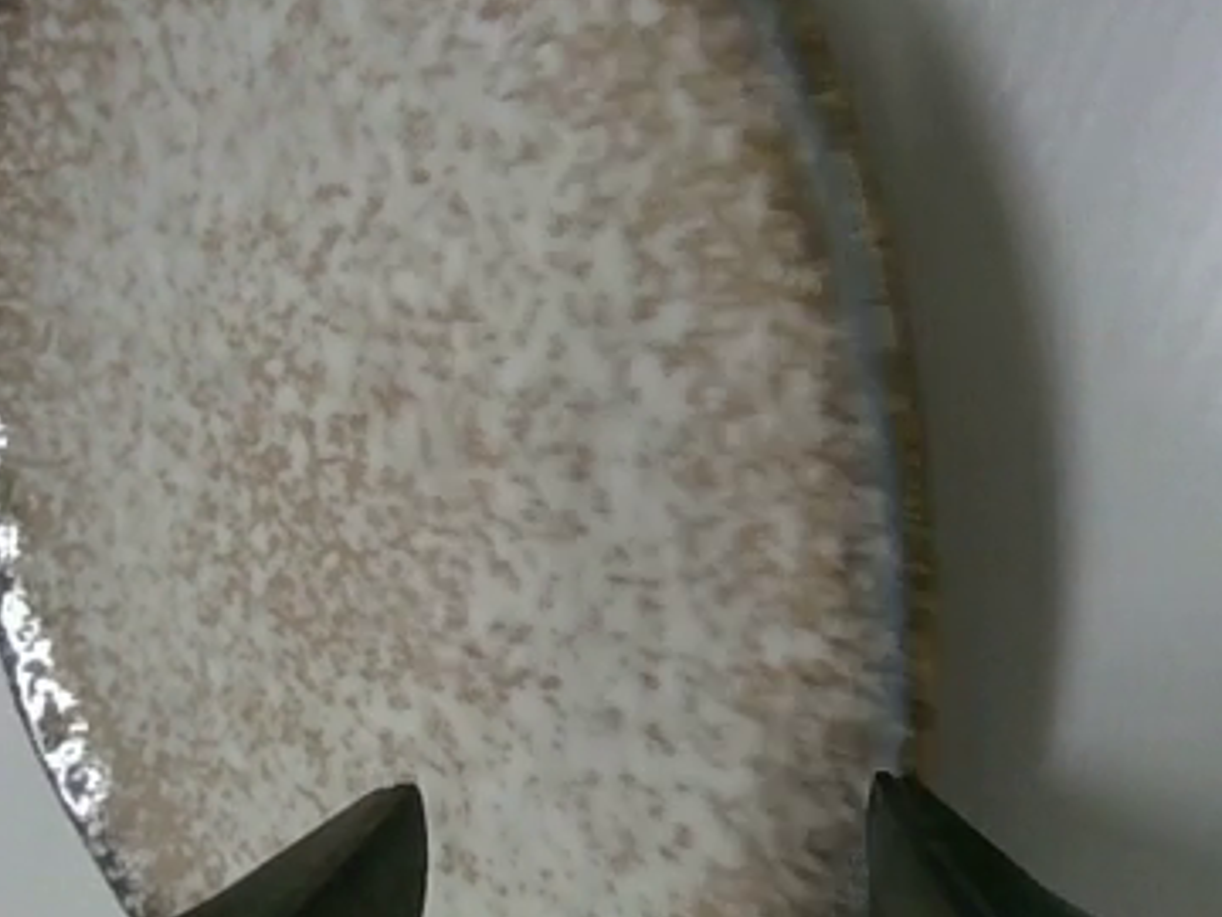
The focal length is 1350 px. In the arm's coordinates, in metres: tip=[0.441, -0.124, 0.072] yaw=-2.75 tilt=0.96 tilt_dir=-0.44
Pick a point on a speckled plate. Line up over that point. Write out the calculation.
Speckled plate: pixel (415, 463)
Spot straight below the gripper: (841, 744)
Gap right in the picture ≈ -0.095 m
Gap up in the picture ≈ 0.030 m
Picture right, in the arm's axes = (cos(yaw), sin(yaw)) = (cos(-2.75), sin(-2.75)) = (-0.924, -0.382)
Picture up, in the arm's axes = (-sin(yaw), cos(yaw)) = (0.382, -0.924)
Move = gap right × picture right + gap up × picture up = -0.095 × (-0.924, -0.382) + 0.030 × (0.382, -0.924) = (0.099, 0.009) m
New position = tip + move = (0.441, -0.124) + (0.099, 0.009) = (0.540, -0.115) m
Length of the move = √(0.099² + 0.009²) = 0.099 m
Lined up already (within 0.02 m)? 0.099 ≥ 0.02, so no
